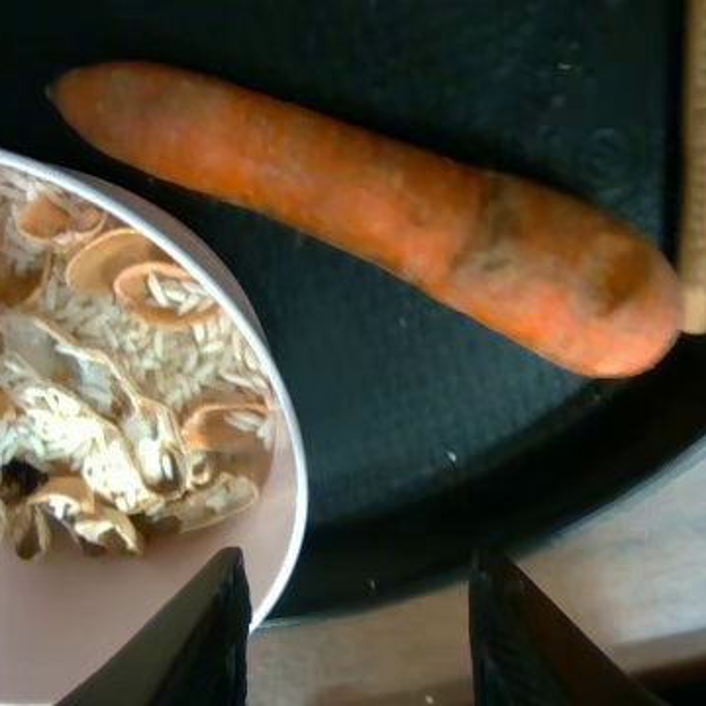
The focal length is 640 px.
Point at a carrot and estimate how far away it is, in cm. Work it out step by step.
Position in the image: (508, 252)
Endpoints: (102, 65), (676, 332)
Size in the image = √((676 - 102)² + (332 - 65)²) = 633 px
Real size ≈ 11.9 cm
Depth = focal length · real size / size in the image = 640 · 11.9 / 633 = 12.0 cm
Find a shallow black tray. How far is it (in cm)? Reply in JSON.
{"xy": [473, 448], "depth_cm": 16.8}
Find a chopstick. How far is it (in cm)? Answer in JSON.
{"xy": [705, 232], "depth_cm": 13.8}
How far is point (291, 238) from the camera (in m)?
0.144
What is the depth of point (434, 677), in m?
0.209
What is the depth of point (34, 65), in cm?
12.8
